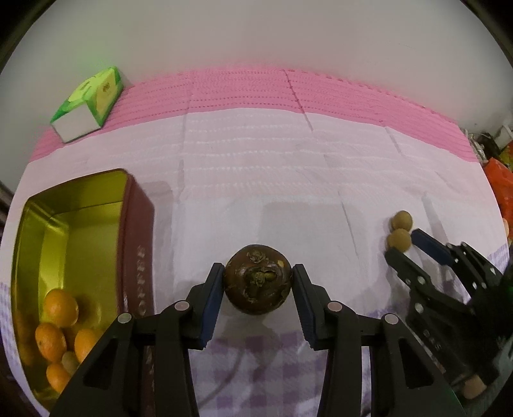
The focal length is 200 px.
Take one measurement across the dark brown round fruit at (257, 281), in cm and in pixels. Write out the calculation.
True size ≈ 4.1 cm
Edges: (256, 315), (259, 244)
Size in the image = √((259 - 256)² + (315 - 244)²) = 71 px
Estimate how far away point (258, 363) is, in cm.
11.6
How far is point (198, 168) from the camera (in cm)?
18.2
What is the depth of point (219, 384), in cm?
10.6
